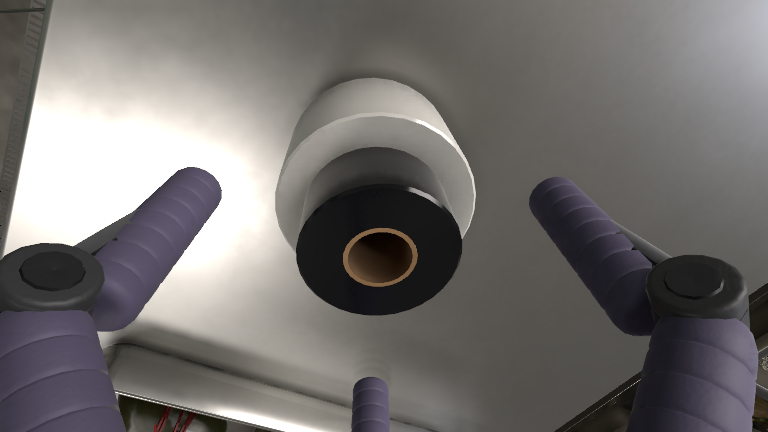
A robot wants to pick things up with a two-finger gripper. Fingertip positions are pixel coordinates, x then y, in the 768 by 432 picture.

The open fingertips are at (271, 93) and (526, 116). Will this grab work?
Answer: No

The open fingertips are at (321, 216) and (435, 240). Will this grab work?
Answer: No

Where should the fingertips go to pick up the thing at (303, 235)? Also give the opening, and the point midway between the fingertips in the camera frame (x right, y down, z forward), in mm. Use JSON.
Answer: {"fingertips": [[264, 208], [494, 181]], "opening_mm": 90, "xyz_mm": [-1, -8, 155]}

